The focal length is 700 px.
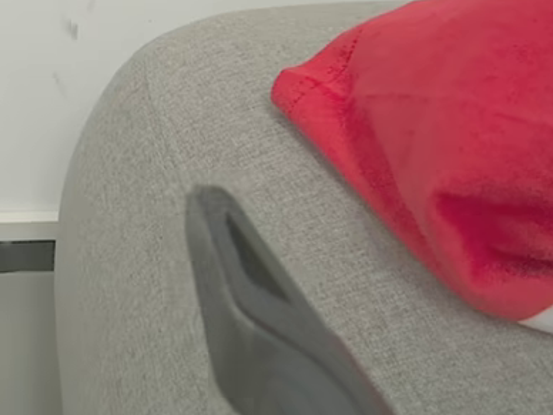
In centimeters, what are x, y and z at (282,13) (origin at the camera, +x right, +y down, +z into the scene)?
(0.3, -10.3, 38.0)

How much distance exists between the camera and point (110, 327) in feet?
0.919

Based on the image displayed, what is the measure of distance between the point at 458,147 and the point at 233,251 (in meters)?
0.124

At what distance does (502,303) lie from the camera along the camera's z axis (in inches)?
8.11

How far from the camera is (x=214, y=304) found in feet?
0.305

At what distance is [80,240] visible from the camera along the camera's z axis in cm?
34.0

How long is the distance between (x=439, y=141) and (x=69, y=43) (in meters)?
0.361

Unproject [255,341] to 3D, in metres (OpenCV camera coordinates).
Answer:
(-0.002, 0.015, 0.082)

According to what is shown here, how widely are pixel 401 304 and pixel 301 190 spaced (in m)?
0.057

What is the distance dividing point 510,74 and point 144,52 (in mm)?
208

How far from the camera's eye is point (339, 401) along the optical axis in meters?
0.075

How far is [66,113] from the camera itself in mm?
531

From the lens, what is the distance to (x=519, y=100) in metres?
0.203

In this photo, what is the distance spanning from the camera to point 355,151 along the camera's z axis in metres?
0.257

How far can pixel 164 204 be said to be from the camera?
278 millimetres

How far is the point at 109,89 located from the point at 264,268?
0.988 ft

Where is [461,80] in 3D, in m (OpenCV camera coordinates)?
(0.051, -0.037, 0.219)

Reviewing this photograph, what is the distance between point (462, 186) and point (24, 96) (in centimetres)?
39.9
